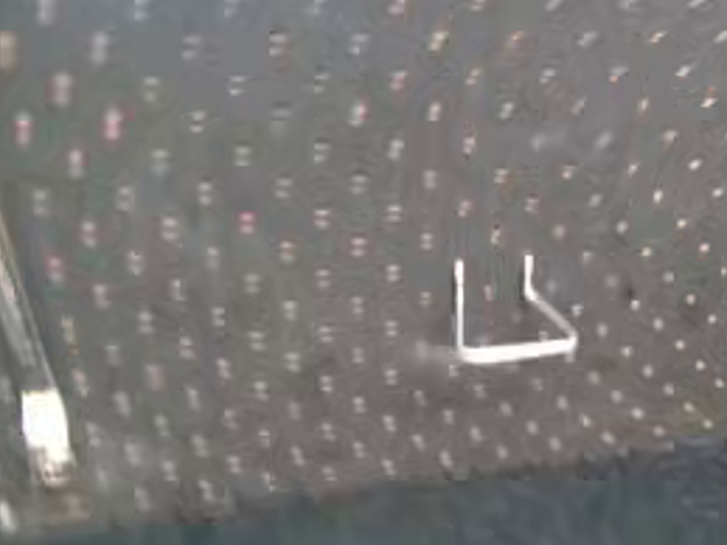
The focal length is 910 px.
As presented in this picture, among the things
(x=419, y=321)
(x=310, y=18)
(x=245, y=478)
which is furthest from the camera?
(x=245, y=478)

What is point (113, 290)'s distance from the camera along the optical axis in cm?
33.4

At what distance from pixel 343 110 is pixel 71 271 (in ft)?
0.36

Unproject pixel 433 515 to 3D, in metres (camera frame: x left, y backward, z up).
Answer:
(-0.032, -0.402, -0.107)

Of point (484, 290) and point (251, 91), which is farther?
point (484, 290)

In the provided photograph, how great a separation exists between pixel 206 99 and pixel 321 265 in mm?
76

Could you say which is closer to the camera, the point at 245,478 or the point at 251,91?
the point at 251,91

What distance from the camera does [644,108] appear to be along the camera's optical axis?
0.32 metres

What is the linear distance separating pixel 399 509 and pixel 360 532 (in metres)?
0.02

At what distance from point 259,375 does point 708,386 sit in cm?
20.5

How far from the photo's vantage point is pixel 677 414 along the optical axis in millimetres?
414

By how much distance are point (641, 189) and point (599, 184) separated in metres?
0.02

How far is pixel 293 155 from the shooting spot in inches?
12.33

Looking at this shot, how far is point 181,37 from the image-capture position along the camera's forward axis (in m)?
0.28

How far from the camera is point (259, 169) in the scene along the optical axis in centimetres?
31.4

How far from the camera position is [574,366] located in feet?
1.27

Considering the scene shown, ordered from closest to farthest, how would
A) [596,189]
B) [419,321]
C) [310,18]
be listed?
[310,18] → [596,189] → [419,321]

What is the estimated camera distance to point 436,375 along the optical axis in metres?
0.38

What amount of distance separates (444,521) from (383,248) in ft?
0.44

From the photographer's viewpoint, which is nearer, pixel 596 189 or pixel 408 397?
pixel 596 189

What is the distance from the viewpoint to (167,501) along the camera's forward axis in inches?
15.67

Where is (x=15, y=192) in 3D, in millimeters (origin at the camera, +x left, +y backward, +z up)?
(111, -308, 26)

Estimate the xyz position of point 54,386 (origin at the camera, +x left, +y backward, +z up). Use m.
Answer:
(0.113, -0.354, -0.042)
